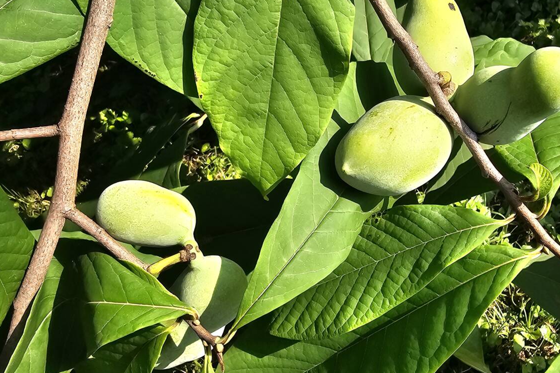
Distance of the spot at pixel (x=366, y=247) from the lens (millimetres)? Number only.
560
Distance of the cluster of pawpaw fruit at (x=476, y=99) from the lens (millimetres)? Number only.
515
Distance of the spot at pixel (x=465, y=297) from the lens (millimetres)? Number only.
543
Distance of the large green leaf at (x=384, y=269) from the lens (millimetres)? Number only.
545
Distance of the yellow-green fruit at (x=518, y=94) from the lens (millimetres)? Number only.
484
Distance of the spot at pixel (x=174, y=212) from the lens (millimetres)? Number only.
546
